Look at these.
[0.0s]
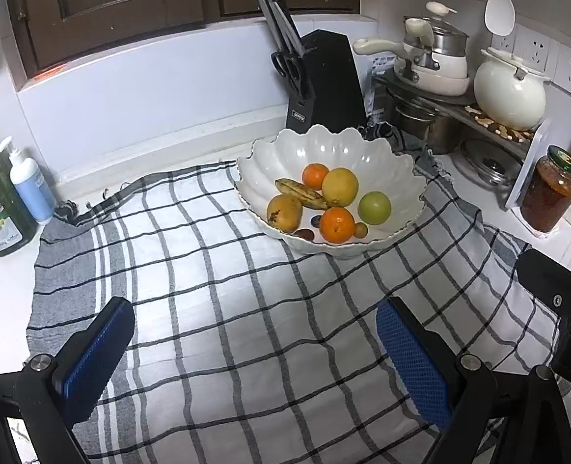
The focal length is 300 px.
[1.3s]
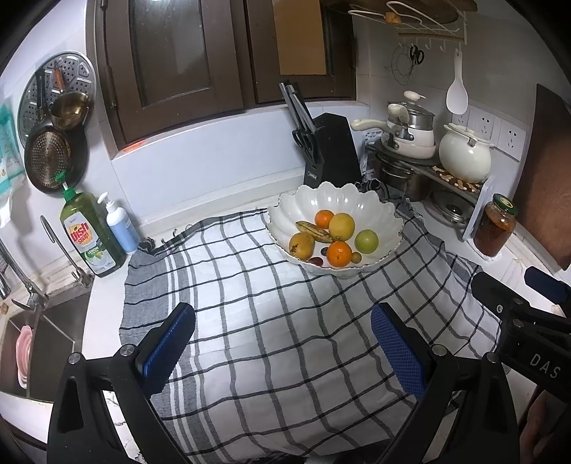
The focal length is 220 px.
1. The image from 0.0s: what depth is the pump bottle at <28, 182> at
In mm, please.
That's 379 millimeters.
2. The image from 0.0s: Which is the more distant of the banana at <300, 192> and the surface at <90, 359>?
It would be the banana at <300, 192>.
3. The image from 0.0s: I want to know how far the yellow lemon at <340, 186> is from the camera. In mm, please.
Approximately 434 millimeters.
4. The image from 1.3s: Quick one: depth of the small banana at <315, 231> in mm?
The small banana at <315, 231> sits about 458 millimeters away.
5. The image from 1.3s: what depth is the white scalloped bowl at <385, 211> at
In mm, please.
Roughly 457 millimeters from the viewpoint.
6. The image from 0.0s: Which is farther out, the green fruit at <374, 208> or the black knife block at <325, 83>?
The black knife block is the more distant one.
